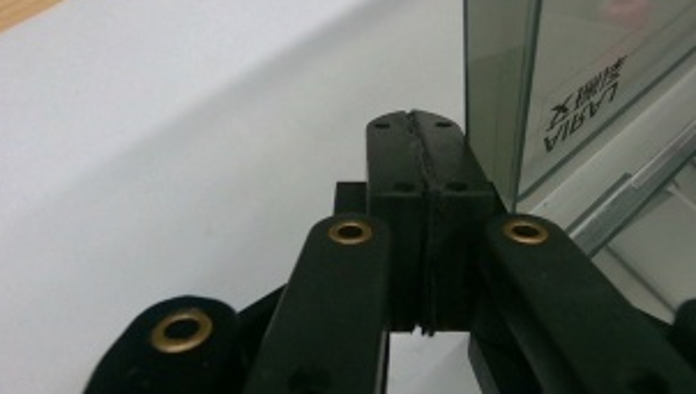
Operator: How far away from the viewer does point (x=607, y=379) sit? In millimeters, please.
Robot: approximately 51 mm
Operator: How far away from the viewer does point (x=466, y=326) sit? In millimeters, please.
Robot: approximately 90 mm
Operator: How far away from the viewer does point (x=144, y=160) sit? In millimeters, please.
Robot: approximately 177 mm
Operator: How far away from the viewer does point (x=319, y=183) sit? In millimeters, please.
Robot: approximately 172 mm
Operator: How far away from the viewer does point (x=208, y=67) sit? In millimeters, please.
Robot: approximately 193 mm
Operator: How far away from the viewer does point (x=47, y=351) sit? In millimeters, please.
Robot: approximately 152 mm
